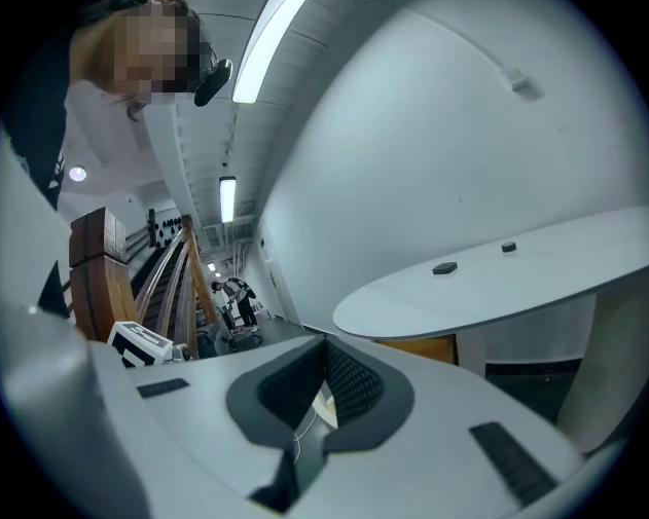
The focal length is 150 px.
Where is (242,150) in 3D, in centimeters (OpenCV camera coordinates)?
(-109.9, -144.8, 167.4)

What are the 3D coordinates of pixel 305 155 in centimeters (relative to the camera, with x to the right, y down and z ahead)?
(-18.3, -102.0, 135.2)

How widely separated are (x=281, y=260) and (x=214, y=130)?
6.708ft

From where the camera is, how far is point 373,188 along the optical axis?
0.920 m

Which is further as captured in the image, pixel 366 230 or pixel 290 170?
pixel 290 170

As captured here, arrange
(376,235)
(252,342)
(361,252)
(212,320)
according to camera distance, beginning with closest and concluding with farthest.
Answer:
1. (376,235)
2. (361,252)
3. (212,320)
4. (252,342)

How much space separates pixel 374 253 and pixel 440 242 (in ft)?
1.466

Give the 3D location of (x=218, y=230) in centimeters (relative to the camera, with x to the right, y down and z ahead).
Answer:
(-235.5, -63.3, 304.5)

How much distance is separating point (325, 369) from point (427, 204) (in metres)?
0.877

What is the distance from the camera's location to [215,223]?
2835mm

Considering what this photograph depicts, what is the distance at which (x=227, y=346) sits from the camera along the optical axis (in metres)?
1.631

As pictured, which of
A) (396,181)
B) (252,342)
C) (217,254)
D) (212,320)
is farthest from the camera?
(217,254)

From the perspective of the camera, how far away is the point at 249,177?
2.243m

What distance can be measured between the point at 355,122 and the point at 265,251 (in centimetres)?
283.6

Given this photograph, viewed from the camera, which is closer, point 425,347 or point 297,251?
point 425,347

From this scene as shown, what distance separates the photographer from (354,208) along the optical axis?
1090mm

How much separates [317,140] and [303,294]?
74.19 inches

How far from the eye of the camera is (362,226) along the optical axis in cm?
108.1

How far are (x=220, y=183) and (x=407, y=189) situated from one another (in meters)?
2.091

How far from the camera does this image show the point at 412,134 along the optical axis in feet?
2.028

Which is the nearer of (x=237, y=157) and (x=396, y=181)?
(x=396, y=181)

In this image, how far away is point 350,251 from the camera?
1.248 m

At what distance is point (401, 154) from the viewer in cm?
71.0
